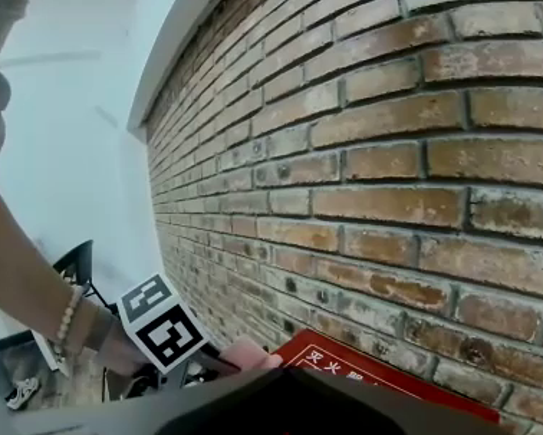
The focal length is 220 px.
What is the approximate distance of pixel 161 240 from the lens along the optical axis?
1502mm

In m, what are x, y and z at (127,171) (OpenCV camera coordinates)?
(-1.078, -0.381, 1.519)

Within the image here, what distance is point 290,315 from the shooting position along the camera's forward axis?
0.467 metres

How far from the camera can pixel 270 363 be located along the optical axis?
0.975ft

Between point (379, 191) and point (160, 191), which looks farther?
point (160, 191)

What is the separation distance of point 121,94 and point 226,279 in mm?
1748

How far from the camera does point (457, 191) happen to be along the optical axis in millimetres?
208

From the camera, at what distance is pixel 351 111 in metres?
0.314

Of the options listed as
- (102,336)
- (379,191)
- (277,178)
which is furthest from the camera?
(277,178)

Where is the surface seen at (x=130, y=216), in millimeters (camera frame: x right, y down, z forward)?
(-1065, -47, 1520)

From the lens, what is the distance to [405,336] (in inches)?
10.14

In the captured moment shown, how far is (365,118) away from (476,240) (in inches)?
8.70

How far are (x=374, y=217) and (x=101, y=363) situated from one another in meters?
0.388

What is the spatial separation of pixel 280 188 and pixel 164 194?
1018 millimetres

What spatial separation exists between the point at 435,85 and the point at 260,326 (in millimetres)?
654

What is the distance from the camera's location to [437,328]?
0.221 metres

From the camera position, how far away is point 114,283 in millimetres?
1460

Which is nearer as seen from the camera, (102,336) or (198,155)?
(102,336)

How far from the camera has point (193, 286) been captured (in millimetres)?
1045

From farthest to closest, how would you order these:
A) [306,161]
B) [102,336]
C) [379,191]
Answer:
[306,161] → [379,191] → [102,336]

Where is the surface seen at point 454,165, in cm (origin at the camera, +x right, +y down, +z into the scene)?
(21.1, -7.2, 20.9)

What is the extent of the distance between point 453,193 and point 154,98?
1.519 metres

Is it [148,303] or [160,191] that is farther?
[160,191]
